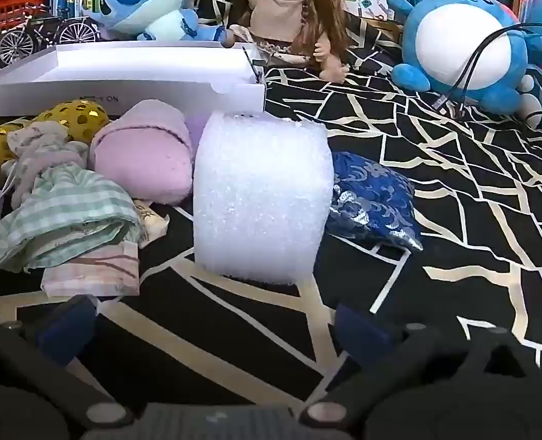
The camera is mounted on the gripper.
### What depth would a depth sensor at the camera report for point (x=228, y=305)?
15.9 centimeters.

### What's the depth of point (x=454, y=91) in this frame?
48.5 centimeters.

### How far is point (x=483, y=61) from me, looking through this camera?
42.9 centimeters.

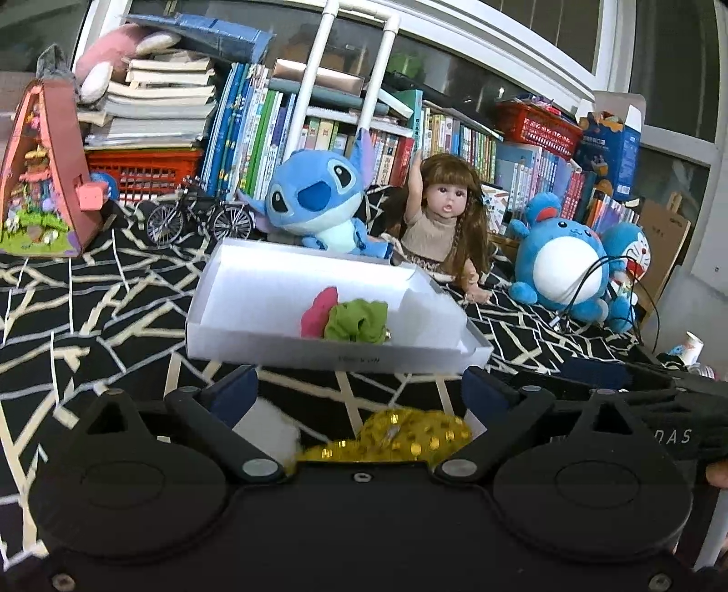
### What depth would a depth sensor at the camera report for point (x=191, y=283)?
36.4 centimeters.

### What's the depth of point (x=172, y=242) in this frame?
46.1 centimeters.

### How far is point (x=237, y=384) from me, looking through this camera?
11.3 centimeters.

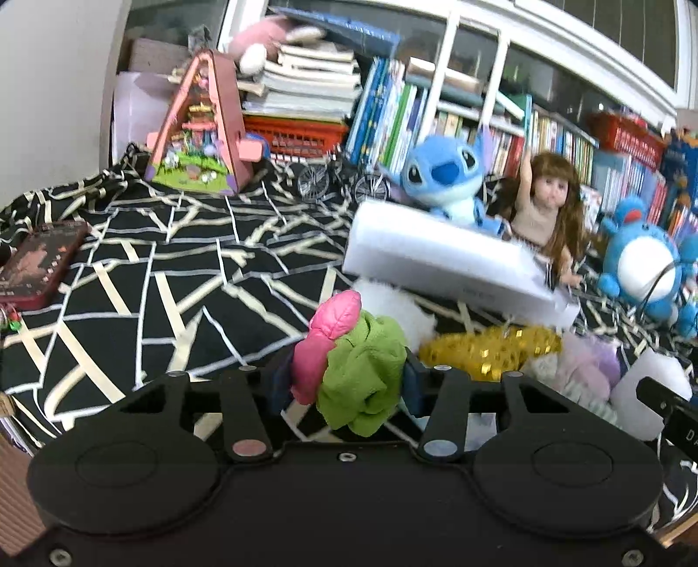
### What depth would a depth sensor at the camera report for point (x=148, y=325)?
20.5 centimeters.

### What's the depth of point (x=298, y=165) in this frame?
57.5 centimeters.

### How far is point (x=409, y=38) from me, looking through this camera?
67.8 centimeters.

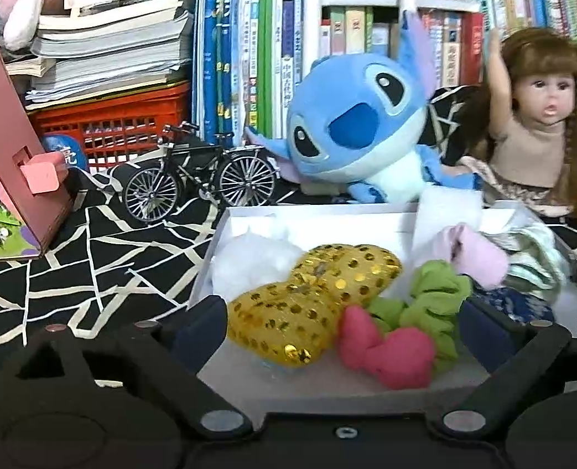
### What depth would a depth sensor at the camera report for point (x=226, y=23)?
41.2 centimeters.

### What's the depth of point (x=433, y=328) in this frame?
21.3 centimeters.

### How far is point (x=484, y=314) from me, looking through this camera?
11.4 centimeters.

